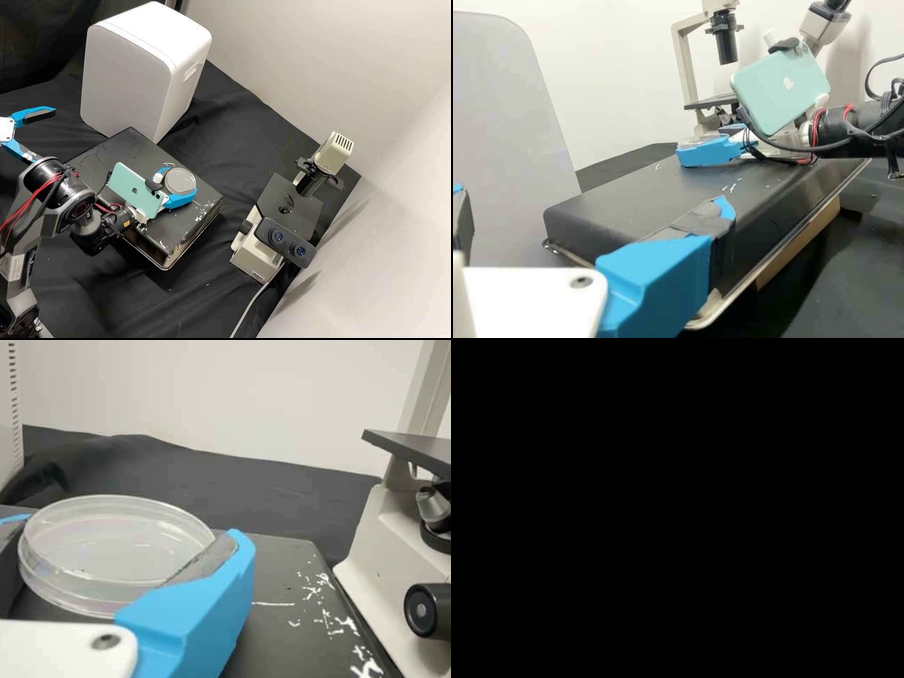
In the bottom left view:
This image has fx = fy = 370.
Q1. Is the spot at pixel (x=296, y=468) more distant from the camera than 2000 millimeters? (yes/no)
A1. no

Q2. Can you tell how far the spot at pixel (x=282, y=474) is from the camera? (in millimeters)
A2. 669 millimeters

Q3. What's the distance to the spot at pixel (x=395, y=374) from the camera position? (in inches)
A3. 34.5 inches

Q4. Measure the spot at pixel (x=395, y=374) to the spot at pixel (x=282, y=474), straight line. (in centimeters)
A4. 44.6 centimeters

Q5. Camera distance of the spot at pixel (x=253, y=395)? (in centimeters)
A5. 93.2 centimeters

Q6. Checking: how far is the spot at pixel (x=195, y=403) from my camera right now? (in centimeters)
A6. 95.5 centimeters

